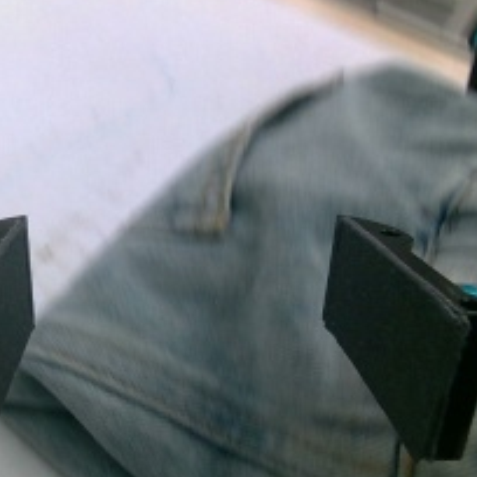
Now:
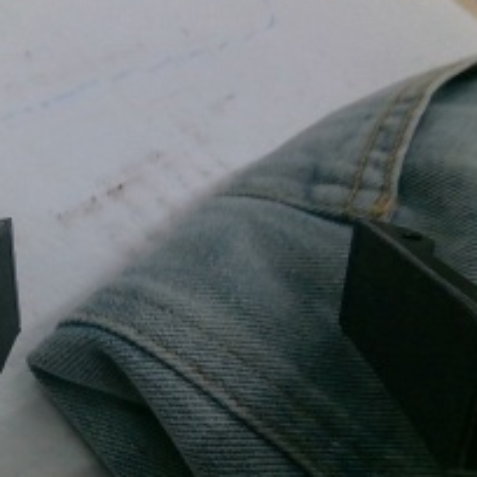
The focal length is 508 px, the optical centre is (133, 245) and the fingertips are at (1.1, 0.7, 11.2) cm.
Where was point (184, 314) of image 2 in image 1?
[97, 335]
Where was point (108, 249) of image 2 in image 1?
[42, 297]
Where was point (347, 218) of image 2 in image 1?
[197, 233]
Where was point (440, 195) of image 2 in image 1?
[261, 206]
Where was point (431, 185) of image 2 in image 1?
[256, 199]
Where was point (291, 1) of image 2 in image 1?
[185, 64]
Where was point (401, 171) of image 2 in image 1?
[231, 191]
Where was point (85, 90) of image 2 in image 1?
[11, 179]
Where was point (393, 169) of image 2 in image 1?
[226, 190]
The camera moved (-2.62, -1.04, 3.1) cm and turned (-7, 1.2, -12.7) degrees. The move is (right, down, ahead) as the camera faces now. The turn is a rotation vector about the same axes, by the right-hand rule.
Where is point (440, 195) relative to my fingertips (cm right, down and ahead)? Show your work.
In image 1: (261, 206)
Lens distortion: small
Corrected for the turn = (261, 206) rotated by (7, -1.2, 12.7) degrees = (264, 172)
Parallax in x = 264 - 440 = -176 px
Pixels from centre = 264 - 133 = 131 px
Depth = (focal length × move right - pixels from centre × move ahead) / parallax = (508 × (-2.62) - 131 × 3.1) / (-176) = (-1330.96 - 406.1) / (-176) = -1737.06 / (-176) = 9.9 cm
Right of the camera = (x - centre x) × depth / focal length = (440 - 133) × 9.9 / 508 = 6.0 cm
Down from the camera = (y - centre y) × depth / focal length = (195 - 245) × 9.9 / 508 = -1.0 cm
From the fingertips = (right, down, depth) - fingertips = (6.0, -1.0, 9.9) - (1.1, 0.7, 11.2) = (4.9, -1.7, -1.3) cm
Between the fingers? no
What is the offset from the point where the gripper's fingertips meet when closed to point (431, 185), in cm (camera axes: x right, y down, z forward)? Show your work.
In image 1: (256, 199)
Lens distortion: small
Corrected for the turn = (256, 199) rotated by (7, -1.2, 12.7) degrees = (261, 164)
Parallax in x = 261 - 431 = -170 px
Pixels from centre = 261 - 133 = 128 px
Depth = (focal length × move right - pixels from centre × move ahead) / parallax = (508 × (-2.62) - 128 × 3.1) / (-170) = (-1330.96 - 396.8) / (-170) = -1727.76 / (-170) = 10.2 cm
Right of the camera = (x - centre x) × depth / focal length = (431 - 133) × 10.2 / 508 = 6.0 cm
Down from the camera = (y - centre y) × depth / focal length = (185 - 245) × 10.2 / 508 = -1.2 cm
From the fingertips = (right, down, depth) - fingertips = (6.0, -1.2, 10.2) - (1.1, 0.7, 11.2) = (4.9, -1.9, -1.0) cm
Between the fingers? no
